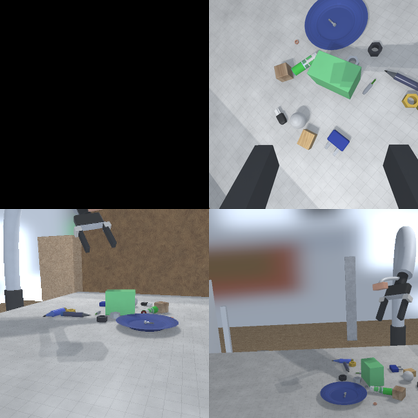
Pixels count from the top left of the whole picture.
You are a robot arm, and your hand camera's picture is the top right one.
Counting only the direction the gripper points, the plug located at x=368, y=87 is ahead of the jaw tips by 8.0 inches.
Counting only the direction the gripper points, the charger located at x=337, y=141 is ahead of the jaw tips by 5.3 inches.
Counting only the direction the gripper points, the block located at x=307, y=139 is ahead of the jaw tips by 5.6 inches.
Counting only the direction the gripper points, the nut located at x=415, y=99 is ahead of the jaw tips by 6.7 inches.
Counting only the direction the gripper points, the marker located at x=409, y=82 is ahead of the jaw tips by 7.5 inches.
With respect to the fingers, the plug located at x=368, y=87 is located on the right.
